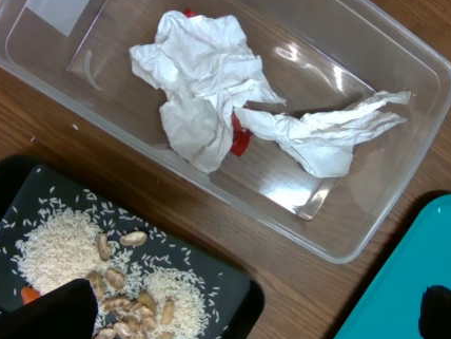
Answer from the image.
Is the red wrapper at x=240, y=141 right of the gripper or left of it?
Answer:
left
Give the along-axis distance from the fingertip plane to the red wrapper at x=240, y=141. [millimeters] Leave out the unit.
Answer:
229
